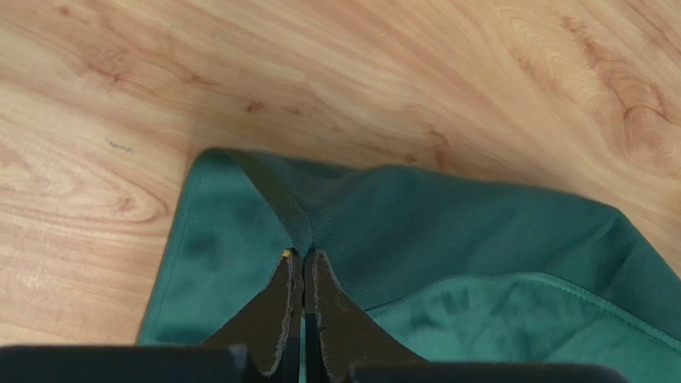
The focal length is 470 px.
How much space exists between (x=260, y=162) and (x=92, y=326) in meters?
0.113

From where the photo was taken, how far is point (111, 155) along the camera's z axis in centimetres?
20.8

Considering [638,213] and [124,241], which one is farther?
[638,213]

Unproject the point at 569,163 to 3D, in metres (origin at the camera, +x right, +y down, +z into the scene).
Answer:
(0.155, -0.018, 0.330)

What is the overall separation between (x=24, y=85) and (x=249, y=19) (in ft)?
0.340

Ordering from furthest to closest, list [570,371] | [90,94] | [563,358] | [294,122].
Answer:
[563,358], [294,122], [90,94], [570,371]

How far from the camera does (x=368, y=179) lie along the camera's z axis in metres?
0.245

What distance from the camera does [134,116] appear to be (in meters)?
0.209

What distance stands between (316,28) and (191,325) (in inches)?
6.46

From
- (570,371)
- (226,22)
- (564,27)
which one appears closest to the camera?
(570,371)

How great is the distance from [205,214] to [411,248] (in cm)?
10.5

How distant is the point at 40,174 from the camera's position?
0.197m

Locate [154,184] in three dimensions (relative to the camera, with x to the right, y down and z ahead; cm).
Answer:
(-8.9, -0.3, 21.8)

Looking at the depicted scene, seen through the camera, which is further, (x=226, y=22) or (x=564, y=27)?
(x=564, y=27)

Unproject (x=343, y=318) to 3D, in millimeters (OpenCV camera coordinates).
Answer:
(0, 25, 91)

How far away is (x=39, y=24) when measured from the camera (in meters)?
0.188

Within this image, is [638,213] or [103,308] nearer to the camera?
[103,308]

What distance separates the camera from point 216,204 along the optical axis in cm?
22.8

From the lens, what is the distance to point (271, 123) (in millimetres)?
237

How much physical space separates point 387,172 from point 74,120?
0.153 metres

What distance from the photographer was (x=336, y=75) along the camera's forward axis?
0.814 feet

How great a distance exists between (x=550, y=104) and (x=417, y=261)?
0.149 meters

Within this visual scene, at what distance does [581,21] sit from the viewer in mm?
313
